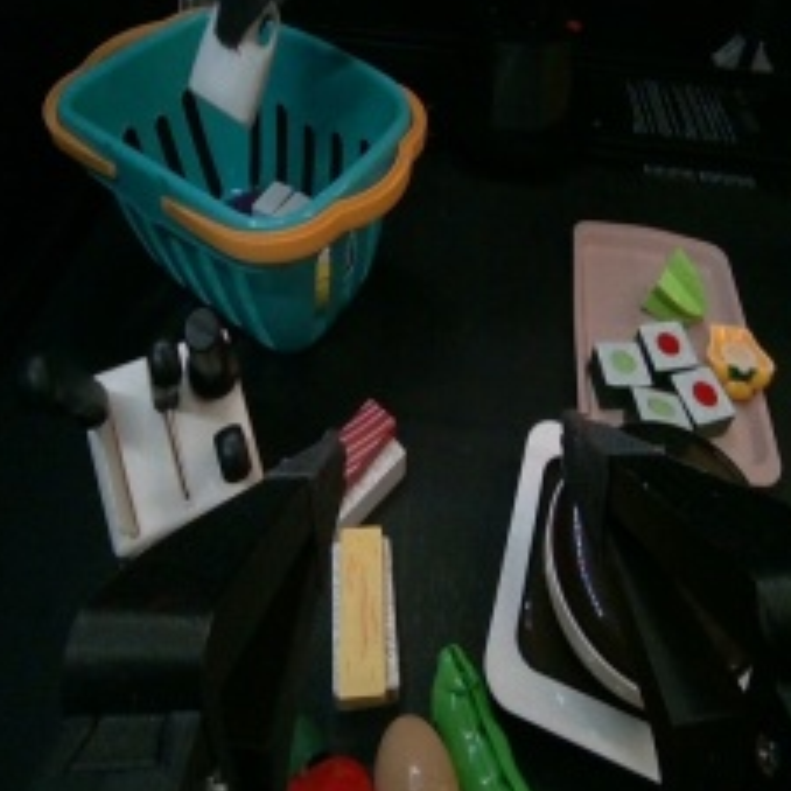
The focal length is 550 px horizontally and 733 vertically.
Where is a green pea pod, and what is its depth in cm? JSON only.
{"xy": [477, 743], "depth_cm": 26.0}
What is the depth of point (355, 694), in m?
0.27
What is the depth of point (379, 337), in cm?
41.8
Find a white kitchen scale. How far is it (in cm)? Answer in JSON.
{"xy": [505, 652], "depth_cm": 28.2}
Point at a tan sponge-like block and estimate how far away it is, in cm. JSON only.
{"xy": [362, 610], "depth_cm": 29.5}
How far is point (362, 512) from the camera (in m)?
0.34
